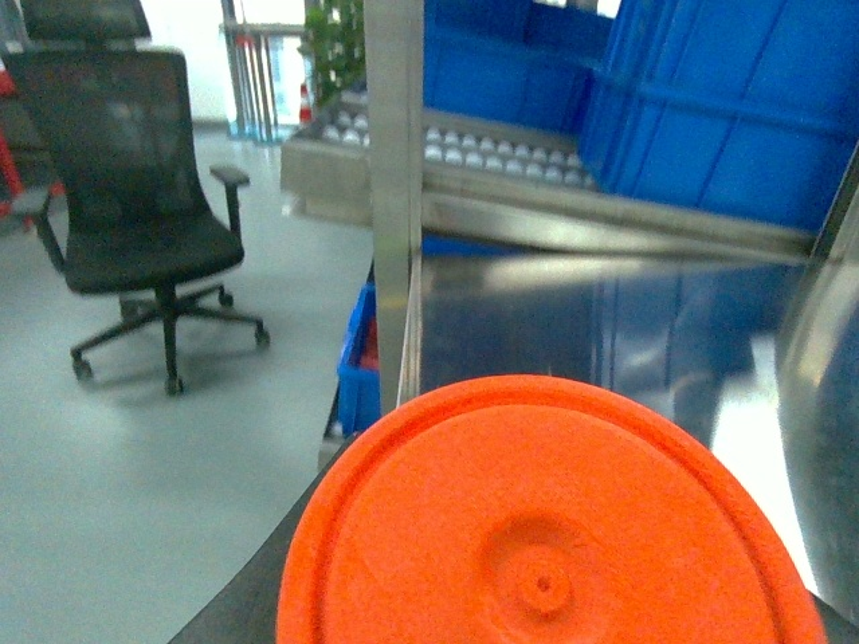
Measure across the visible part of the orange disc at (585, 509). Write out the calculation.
Physical span ≈ 5.7 cm
Edge pixels: (305, 509), (760, 509)
Span in the image = 760 − 305 = 455 px
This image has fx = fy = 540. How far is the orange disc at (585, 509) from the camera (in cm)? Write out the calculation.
Distance from the camera = focal length × physical span / span in the image = 540 × 5.7 / 455 = 6.8 cm
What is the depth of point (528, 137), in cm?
114.9
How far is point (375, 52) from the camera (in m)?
0.598
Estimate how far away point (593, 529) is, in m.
0.069
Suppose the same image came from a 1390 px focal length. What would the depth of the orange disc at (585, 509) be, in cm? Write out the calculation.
Distance from the camera = focal length × physical span / span in the image = 1390 × 5.7 / 455 = 17.4 cm
